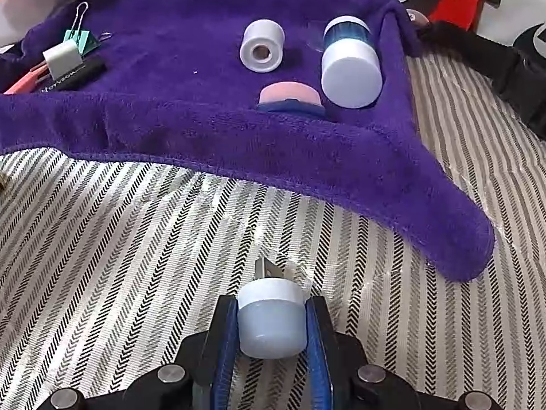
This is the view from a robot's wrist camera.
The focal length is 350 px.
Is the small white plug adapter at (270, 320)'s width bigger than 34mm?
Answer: no
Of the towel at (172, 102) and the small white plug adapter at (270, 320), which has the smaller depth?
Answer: The small white plug adapter, it seems.
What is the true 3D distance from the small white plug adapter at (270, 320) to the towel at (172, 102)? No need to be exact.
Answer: I get 10cm.
